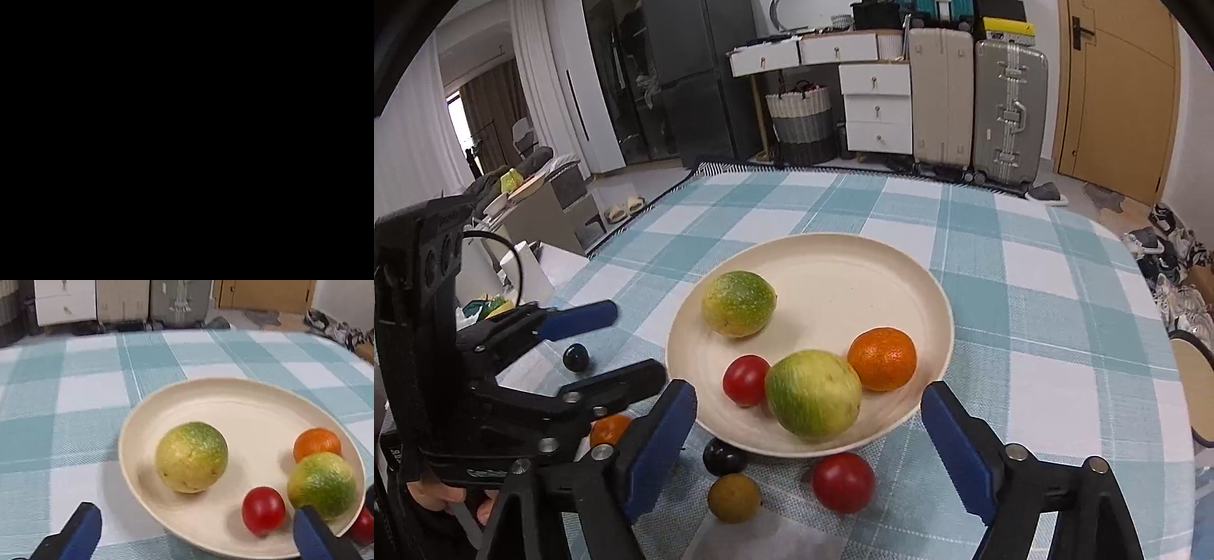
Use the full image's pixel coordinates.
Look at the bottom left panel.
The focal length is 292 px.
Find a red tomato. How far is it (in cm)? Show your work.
Pixel: (263, 511)
Endpoints: (242, 519), (284, 503)
Size in the image = √((284 − 242)² + (519 − 503)²) = 45 px
Real size ≈ 3.3 cm
Depth = focal length × real size ÷ size in the image = 292 × 3.3 ÷ 45 = 21.4 cm
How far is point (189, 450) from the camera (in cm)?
20.6
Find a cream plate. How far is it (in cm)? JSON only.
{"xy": [243, 406], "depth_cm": 33.9}
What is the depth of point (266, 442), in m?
0.298
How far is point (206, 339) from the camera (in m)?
0.517
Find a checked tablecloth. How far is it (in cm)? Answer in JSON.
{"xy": [16, 397], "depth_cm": 32.6}
